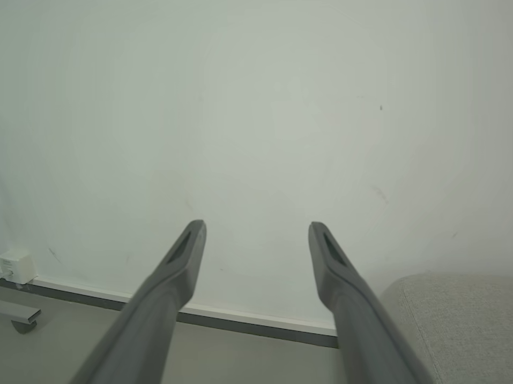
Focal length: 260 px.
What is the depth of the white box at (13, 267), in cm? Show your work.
Actual size ≈ 9.9 cm
Endpoints: (2, 271), (32, 262)
Apparent size = sqrt((32 - 2)^2 + (271 - 262)^2) = 31 px
Depth = focal length * actual size / apparent size = 260 * 9.9 / 31 = 83.0 cm
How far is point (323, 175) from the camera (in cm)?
53.8
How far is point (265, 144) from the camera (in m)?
0.539
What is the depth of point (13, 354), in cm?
64.6
